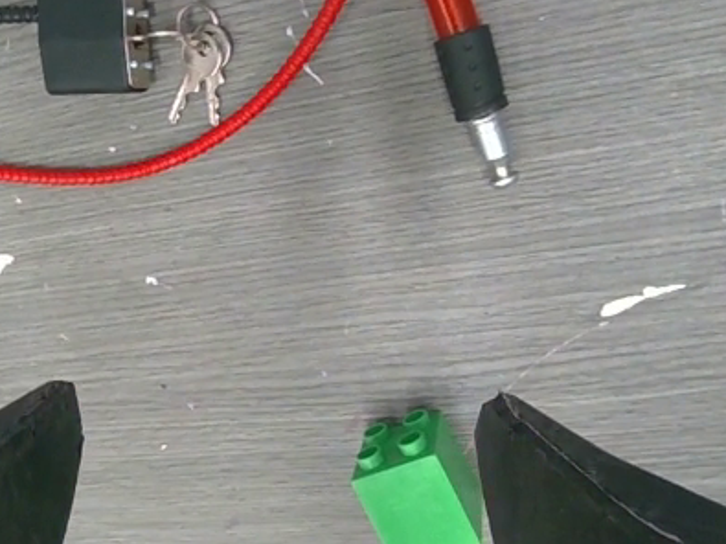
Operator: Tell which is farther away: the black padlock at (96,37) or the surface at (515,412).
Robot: the black padlock at (96,37)
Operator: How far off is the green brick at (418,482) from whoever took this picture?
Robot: 265 mm
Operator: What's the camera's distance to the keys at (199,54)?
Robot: 261 mm
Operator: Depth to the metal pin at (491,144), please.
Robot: 247 mm
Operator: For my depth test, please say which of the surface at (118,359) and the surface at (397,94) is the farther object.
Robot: the surface at (118,359)
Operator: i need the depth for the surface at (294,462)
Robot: 307 mm
